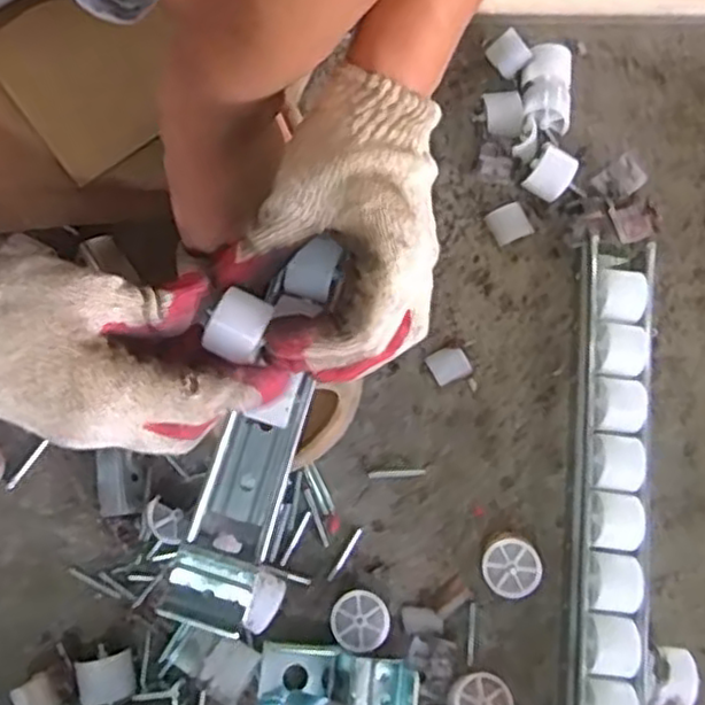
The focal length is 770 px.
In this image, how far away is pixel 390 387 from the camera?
0.524 metres

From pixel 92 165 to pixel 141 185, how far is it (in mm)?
37

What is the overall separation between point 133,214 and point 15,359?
243 millimetres

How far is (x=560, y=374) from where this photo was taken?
52.5 cm

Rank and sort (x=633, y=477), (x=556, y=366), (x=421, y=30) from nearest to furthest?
1. (x=421, y=30)
2. (x=633, y=477)
3. (x=556, y=366)

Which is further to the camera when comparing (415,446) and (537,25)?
(537,25)

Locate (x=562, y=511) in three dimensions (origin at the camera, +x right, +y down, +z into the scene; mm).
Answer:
(138, 104, 515)

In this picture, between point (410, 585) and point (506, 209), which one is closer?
point (410, 585)

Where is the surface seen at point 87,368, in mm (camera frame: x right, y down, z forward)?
(-111, 7, 321)

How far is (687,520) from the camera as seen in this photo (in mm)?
514

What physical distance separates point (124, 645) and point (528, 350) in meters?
0.324

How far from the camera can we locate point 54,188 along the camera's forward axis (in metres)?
0.522

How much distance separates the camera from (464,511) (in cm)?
50.8

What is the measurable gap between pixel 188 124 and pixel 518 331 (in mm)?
259

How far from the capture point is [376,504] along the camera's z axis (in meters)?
0.504

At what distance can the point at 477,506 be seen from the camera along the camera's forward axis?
1.668ft

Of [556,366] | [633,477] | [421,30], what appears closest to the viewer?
[421,30]

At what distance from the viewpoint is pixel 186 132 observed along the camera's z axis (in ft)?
1.396

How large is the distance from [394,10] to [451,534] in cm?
31.8

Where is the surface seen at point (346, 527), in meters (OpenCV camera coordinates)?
(-0.004, 0.113, 0.501)

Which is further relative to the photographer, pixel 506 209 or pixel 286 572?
pixel 506 209

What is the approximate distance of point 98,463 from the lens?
1.619 ft

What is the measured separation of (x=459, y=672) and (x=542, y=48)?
424mm
